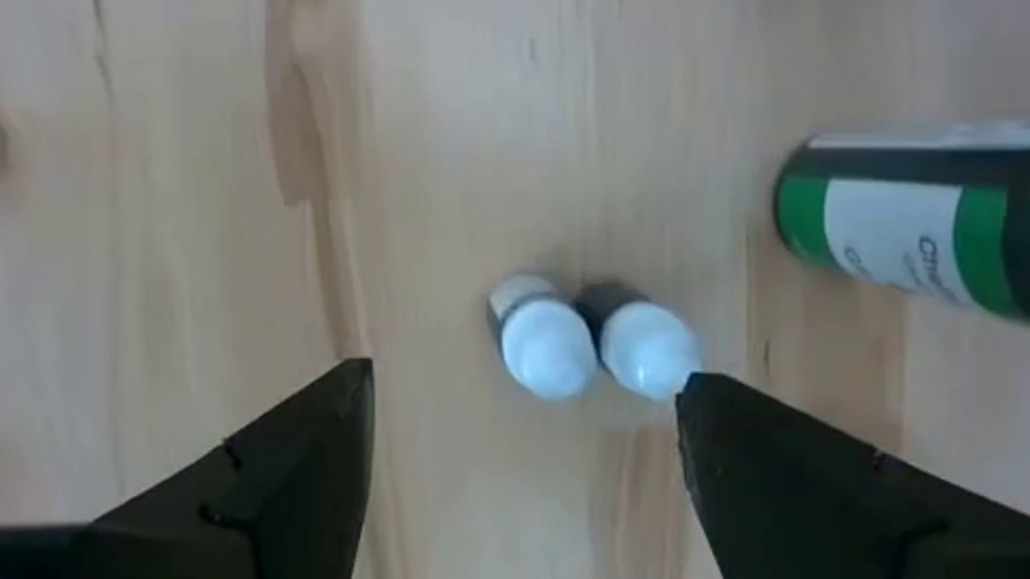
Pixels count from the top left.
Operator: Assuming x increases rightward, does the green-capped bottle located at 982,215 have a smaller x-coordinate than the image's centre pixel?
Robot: no
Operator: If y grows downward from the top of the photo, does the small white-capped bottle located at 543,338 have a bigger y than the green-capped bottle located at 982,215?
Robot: yes
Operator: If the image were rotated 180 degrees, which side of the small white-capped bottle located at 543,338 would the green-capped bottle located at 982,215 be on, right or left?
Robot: left
